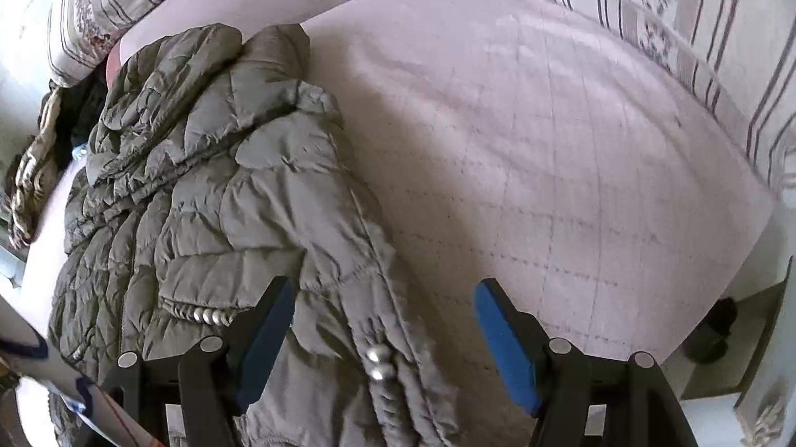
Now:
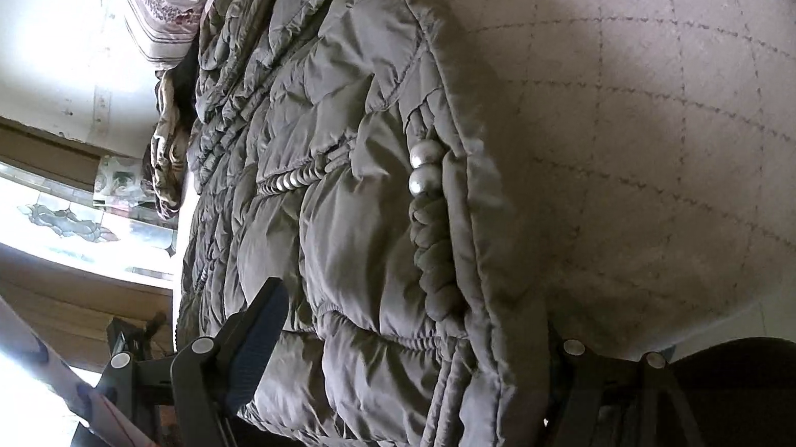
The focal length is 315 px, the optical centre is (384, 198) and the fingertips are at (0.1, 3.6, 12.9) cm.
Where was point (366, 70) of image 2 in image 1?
[297, 241]
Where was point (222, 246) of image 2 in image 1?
[109, 340]
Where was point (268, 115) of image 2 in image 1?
[171, 224]
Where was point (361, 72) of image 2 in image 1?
[291, 241]
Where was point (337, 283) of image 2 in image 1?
[303, 428]
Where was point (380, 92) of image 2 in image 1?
[318, 276]
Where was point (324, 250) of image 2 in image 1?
[281, 402]
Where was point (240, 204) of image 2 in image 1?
[140, 311]
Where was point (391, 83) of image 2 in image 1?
[332, 276]
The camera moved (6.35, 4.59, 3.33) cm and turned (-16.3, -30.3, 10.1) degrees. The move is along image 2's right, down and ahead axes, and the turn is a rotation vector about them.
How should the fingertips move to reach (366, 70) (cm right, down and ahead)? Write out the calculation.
Match in image 1: (297, 241)
Lens distortion: small
Without the rotation = (297, 241) rotated by (16.3, 30.3, -10.1) degrees = (469, 149)
Parallax in x = 469 - 366 = 103 px
Pixels from centre = 469 - 384 = 85 px
Depth = (focal length * move right - pixels from centre * move ahead) / parallax = (315 * 6.35 - 85 * 3.33) / 103 = (2000.25 - 283.05) / 103 = 1717.2 / 103 = 16.7 cm
Right of the camera ≈ -1.1 cm
Down from the camera ≈ -7.2 cm
Offset = (right, down, depth) - fingertips = (-1.1, -7.2, 16.7) - (0.1, 3.6, 12.9) = (-1.2, -10.8, 3.8) cm
Between the fingers? no
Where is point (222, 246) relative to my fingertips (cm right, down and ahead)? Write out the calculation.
Match in image 1: (109, 340)
Lens distortion: too large to triangulate
Estimated depth ≈ 29.2 cm
Right of the camera ≈ -16.8 cm
Down from the camera ≈ 5.0 cm
Offset = (right, down, depth) - fingertips = (-16.8, 5.0, 29.2) - (0.1, 3.6, 12.9) = (-16.9, 1.4, 16.3) cm
Between the fingers? no
